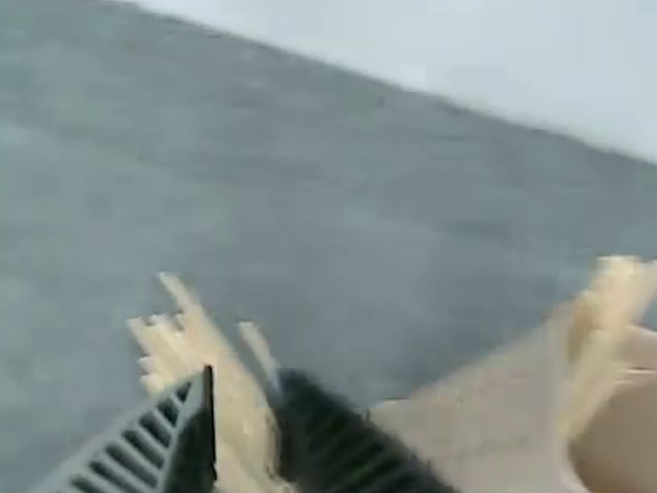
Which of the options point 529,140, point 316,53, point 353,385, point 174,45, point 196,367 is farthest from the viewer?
point 529,140

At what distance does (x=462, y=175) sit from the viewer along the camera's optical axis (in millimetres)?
522

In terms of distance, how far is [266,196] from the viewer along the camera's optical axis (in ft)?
1.466

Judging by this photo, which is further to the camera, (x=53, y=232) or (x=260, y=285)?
(x=260, y=285)

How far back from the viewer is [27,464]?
328mm

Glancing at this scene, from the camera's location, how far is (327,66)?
0.516 metres

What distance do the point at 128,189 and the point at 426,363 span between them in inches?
7.86

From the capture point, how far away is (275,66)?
19.54 inches

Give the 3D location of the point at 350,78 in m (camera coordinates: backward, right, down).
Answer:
(-0.520, 0.015, -0.116)

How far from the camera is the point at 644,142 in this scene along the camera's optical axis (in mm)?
587

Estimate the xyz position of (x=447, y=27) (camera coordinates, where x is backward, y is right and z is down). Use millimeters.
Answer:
(-493, 76, -141)

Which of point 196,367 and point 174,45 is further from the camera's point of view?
point 174,45

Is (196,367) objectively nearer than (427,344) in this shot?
Yes

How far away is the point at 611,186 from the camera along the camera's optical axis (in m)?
0.577

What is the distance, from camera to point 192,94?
0.459 metres

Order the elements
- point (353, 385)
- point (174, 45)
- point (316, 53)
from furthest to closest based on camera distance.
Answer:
point (316, 53) → point (174, 45) → point (353, 385)

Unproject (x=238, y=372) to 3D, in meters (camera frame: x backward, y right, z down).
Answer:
(-0.387, -0.047, 0.066)

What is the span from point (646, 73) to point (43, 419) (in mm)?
441

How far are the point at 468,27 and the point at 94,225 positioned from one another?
27.1cm

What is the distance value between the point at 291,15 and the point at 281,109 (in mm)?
61

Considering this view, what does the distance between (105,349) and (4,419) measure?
0.192 ft

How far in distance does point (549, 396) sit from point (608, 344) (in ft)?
0.089

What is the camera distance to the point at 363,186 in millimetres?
481
